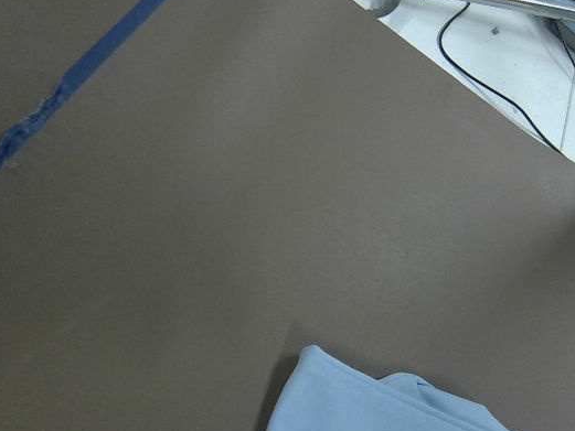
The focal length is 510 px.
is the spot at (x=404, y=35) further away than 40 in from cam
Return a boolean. False
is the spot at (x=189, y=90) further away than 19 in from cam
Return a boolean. False
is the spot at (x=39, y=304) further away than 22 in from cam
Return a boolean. False
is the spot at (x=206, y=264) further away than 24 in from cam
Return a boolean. False
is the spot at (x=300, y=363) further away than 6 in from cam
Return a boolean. True
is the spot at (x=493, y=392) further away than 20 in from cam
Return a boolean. False
